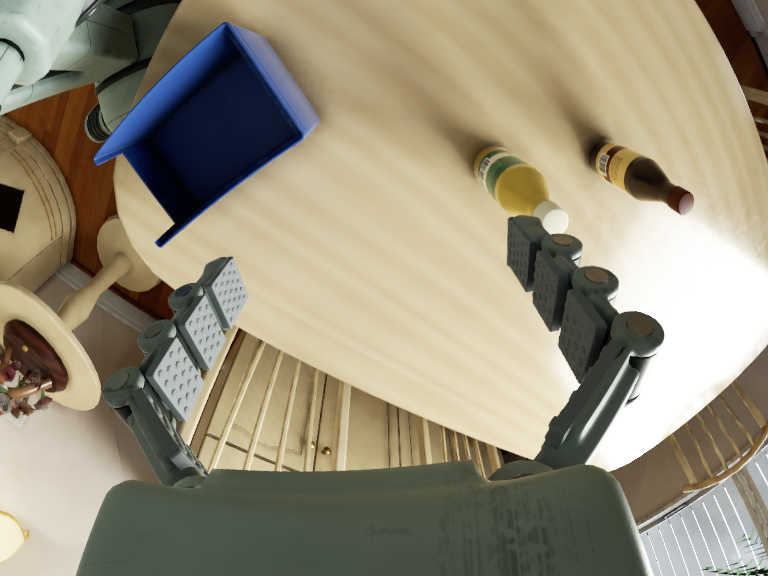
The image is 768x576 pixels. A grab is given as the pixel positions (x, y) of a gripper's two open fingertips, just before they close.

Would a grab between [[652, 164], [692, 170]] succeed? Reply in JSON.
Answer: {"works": false, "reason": "misses"}

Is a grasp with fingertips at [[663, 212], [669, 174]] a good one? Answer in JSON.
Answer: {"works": true}

